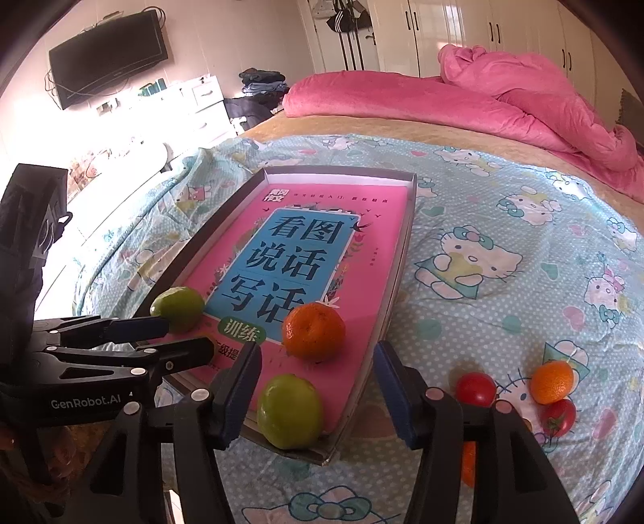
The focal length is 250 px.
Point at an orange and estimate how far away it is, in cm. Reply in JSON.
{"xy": [314, 330], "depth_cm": 15.5}
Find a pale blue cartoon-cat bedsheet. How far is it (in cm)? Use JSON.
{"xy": [524, 271], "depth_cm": 18.9}
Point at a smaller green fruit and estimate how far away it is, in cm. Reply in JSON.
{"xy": [182, 306], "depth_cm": 19.4}
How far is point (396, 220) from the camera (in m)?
0.254
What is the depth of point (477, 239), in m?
0.229
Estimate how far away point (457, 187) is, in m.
0.295
